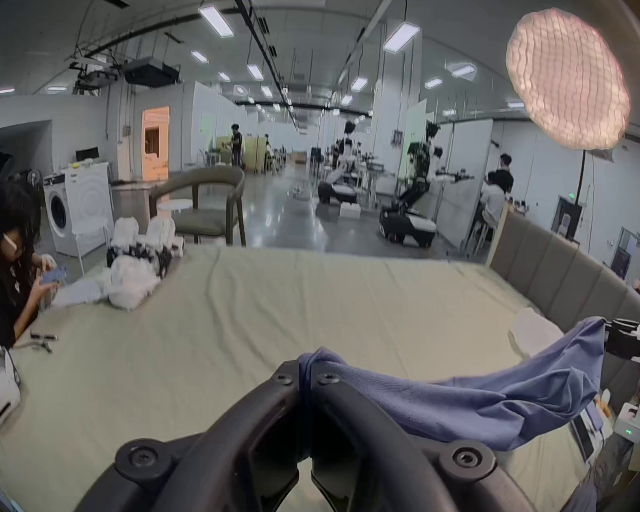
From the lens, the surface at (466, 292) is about 85 cm away.
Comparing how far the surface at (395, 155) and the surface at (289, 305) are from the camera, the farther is the surface at (395, 155).
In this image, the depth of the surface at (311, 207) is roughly 385 cm.
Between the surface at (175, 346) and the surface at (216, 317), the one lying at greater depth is the surface at (216, 317).
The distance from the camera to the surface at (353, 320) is 63 cm.
